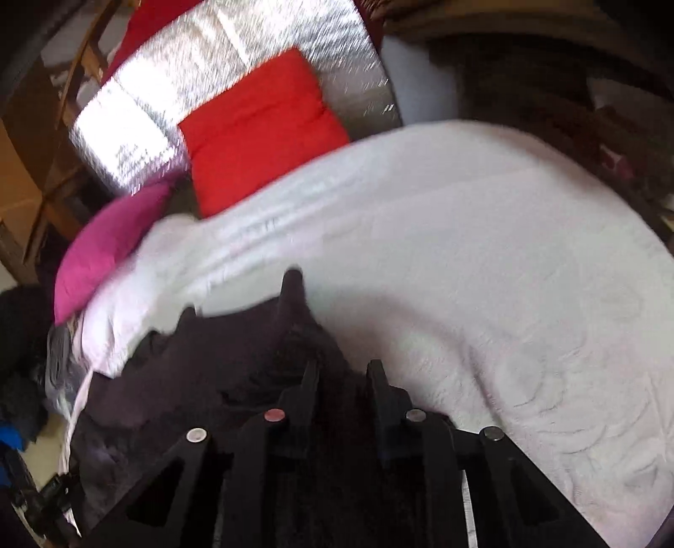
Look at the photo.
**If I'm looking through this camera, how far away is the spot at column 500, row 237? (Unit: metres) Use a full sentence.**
The spot at column 500, row 237 lies at roughly 0.184 m from the camera.

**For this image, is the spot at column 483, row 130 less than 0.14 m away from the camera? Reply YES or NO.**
NO

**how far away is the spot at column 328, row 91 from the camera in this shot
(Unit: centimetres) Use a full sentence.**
Along the camera's viewing axis, the spot at column 328, row 91 is 54.8 cm out.

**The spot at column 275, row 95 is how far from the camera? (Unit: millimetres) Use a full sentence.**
Relative to the camera, the spot at column 275, row 95 sits at a depth of 461 mm.

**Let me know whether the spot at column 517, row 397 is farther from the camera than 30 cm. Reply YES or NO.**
NO

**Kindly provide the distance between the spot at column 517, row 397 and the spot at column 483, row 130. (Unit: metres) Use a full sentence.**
The distance of the spot at column 517, row 397 from the spot at column 483, row 130 is about 0.391 m.

